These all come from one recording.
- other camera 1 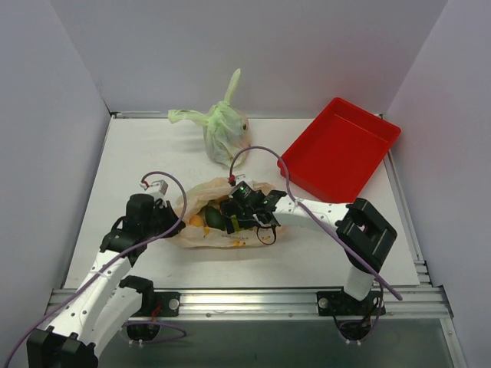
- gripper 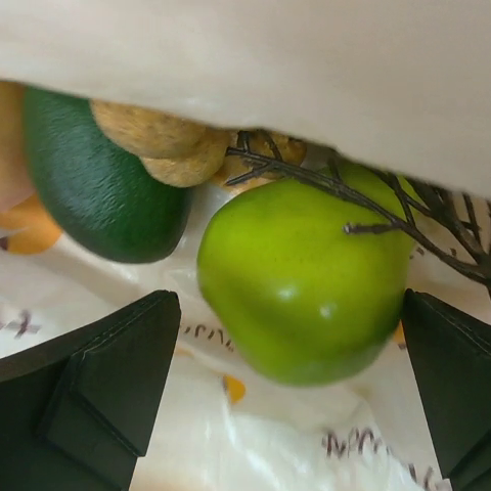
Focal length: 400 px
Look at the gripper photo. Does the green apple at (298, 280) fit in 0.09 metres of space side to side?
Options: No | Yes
Yes
